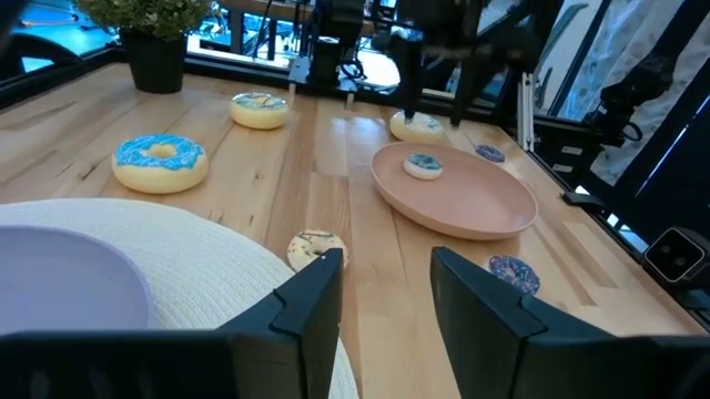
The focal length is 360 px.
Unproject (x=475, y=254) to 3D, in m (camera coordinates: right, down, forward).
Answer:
(0.113, 0.049, 0.345)

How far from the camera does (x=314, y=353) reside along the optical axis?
0.227 feet

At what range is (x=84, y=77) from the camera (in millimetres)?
526

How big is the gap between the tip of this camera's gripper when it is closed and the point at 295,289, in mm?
41

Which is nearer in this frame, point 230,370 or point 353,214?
point 230,370

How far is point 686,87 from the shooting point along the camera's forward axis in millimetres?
2107

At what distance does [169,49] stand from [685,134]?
2.75 meters

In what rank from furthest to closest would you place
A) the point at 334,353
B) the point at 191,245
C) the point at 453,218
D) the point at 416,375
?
the point at 453,218 → the point at 191,245 → the point at 416,375 → the point at 334,353

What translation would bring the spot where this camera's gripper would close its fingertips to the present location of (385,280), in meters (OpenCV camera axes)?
(0.012, 0.044, 0.181)

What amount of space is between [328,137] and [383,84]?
0.25 meters

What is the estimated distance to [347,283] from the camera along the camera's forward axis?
11.06 inches

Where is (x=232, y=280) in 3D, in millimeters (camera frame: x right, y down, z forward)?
(-89, 56, 256)

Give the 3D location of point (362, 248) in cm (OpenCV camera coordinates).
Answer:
(0.4, 4.0, 31.9)

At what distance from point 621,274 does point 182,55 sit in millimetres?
615

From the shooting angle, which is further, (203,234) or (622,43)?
(622,43)

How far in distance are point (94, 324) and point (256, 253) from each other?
0.11m

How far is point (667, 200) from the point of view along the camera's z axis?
7.197ft

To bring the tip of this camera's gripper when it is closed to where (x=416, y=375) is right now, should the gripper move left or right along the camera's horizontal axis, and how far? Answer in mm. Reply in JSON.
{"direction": "right", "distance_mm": 27}

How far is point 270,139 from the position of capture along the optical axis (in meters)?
0.47

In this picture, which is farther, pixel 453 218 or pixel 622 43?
pixel 622 43

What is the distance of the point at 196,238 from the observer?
11.21 inches

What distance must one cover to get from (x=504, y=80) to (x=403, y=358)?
0.63 metres

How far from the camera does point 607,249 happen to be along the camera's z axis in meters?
0.40

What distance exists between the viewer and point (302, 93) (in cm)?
65.6

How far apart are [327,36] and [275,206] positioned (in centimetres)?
39.1

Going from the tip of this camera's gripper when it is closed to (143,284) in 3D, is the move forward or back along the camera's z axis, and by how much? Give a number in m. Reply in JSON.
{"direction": "forward", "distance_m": 0.101}

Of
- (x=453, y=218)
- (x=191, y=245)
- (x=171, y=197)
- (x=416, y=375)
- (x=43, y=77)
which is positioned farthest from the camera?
(x=43, y=77)
